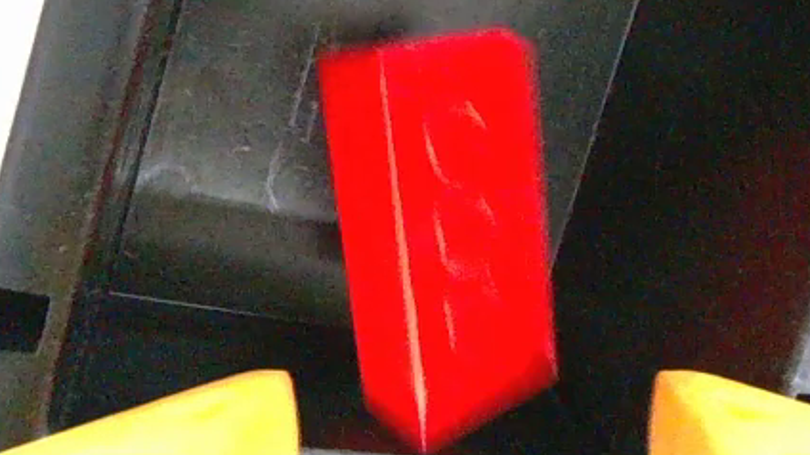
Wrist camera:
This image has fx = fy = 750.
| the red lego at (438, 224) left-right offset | left 6 millimeters |
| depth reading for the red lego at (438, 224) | 132 millimeters |
